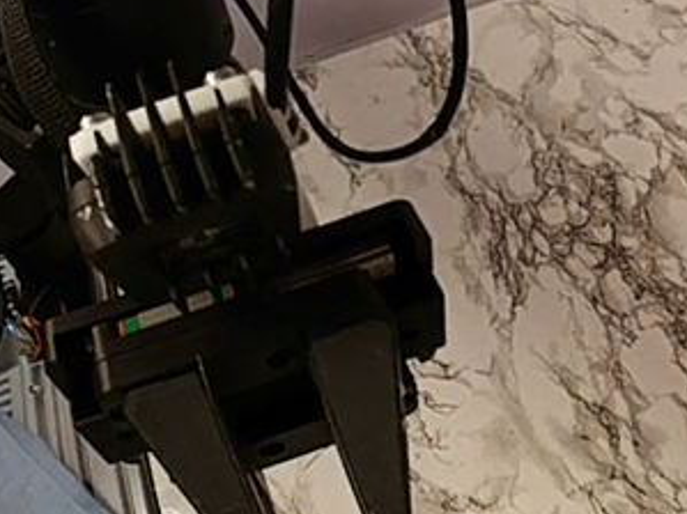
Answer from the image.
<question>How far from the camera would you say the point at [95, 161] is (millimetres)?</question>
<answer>Roughly 115 millimetres.</answer>
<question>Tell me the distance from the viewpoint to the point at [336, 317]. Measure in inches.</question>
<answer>Roughly 7.2 inches.</answer>
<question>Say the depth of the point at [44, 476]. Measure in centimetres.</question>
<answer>Roughly 50.9 centimetres.</answer>
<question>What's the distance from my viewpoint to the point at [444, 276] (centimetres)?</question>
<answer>Roughly 61.9 centimetres.</answer>
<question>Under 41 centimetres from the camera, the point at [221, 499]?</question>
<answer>Yep.</answer>
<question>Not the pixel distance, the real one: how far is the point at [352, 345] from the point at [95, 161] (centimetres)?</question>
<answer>Roughly 8.2 centimetres.</answer>
